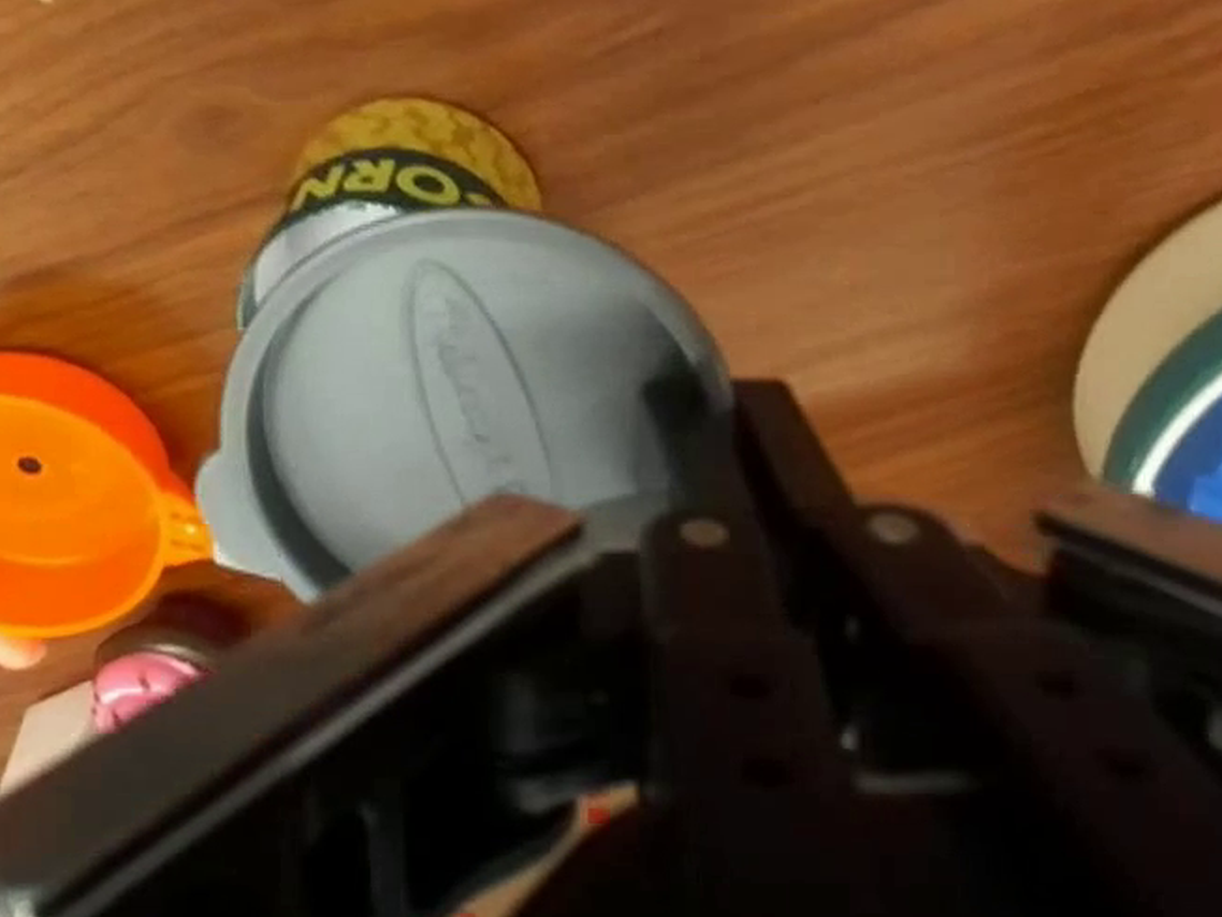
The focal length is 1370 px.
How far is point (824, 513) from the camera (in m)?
0.134
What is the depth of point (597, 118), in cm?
32.3
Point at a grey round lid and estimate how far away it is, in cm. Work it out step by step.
Position in the image: (453, 354)
Endpoints: (219, 447), (687, 307)
Size in the image = √((687 - 219)² + (447 - 307)²) = 488 px
True size ≈ 6.5 cm
Depth = focal length · true size / size in the image = 1370 · 6.5 / 488 = 18.2 cm
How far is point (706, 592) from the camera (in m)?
0.116
